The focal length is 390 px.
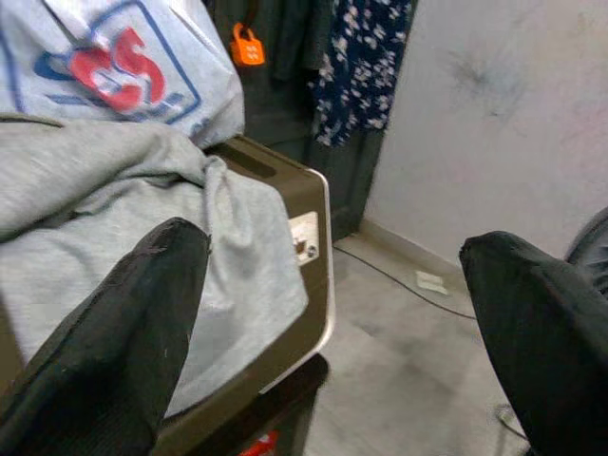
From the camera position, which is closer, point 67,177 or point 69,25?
point 67,177

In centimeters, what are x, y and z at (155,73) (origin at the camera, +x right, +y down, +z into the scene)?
(-12.8, -13.2, 33.4)

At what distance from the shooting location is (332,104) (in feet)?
3.008

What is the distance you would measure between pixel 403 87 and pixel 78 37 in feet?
3.878

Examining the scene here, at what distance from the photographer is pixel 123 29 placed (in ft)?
1.017

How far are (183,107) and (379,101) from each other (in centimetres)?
86.1

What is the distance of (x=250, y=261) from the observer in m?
0.287

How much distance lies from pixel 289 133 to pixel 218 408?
79.2 cm

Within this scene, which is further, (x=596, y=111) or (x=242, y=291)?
(x=596, y=111)

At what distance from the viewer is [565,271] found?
7.2 centimetres

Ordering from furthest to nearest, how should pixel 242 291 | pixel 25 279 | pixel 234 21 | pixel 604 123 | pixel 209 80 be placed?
1. pixel 604 123
2. pixel 234 21
3. pixel 209 80
4. pixel 242 291
5. pixel 25 279

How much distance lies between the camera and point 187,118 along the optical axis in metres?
0.368

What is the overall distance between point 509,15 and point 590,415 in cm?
128.5

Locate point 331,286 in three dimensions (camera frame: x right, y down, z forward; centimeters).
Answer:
(3.1, 6.9, 43.2)

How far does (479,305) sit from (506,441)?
40.54 inches

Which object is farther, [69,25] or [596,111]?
[596,111]

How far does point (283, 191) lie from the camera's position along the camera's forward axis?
14.15 inches

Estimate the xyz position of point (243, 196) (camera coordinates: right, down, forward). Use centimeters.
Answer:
(-4.7, -2.3, 30.6)

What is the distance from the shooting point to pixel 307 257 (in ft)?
1.264

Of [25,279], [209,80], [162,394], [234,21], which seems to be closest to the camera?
[162,394]

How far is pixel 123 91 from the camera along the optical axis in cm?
31.0

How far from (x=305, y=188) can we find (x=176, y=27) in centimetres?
19.3

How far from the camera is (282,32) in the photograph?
0.833 m
